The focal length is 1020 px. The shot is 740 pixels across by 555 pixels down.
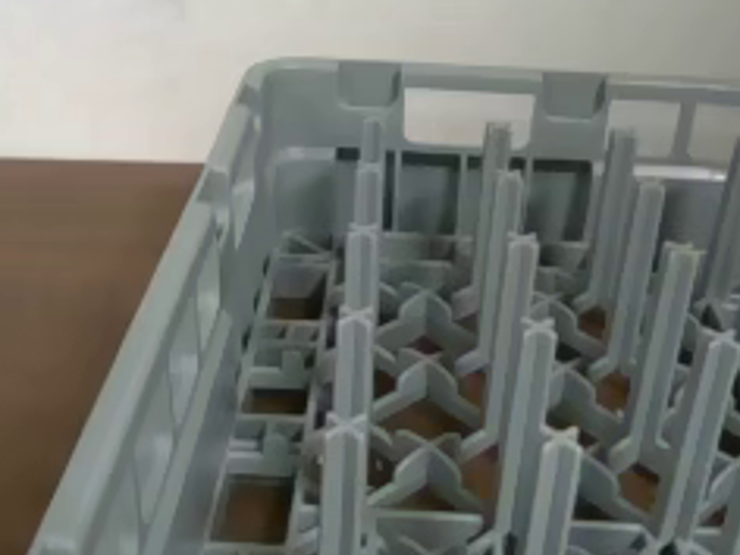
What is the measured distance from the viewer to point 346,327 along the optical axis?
309 millimetres

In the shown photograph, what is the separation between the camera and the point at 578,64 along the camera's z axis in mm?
603

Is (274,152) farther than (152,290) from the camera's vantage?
Yes

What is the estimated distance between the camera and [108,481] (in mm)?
219

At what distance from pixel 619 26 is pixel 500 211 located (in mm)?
189

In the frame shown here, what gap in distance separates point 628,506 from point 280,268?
0.659ft

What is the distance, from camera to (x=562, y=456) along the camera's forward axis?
0.253 metres

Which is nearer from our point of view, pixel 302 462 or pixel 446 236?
pixel 302 462

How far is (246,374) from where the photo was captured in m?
0.393

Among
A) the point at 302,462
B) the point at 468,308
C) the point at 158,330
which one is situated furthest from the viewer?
the point at 468,308

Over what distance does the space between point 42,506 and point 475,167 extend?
0.836ft

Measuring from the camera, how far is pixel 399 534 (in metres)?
0.324

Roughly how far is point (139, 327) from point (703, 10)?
0.443m

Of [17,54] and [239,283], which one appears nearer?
[239,283]

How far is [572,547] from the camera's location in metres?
0.326

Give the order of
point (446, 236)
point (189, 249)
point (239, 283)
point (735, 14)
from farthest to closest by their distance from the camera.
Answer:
1. point (735, 14)
2. point (446, 236)
3. point (239, 283)
4. point (189, 249)

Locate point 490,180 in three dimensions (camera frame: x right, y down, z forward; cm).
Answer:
(5.6, -4.5, 47.3)

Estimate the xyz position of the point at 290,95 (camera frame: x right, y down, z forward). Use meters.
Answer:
(-0.037, -0.084, 0.473)

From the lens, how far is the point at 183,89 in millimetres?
604

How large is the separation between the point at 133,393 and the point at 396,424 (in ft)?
0.507

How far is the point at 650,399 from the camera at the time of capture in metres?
0.368

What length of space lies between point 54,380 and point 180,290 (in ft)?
0.535

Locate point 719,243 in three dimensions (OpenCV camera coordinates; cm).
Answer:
(15.8, -1.6, 46.0)
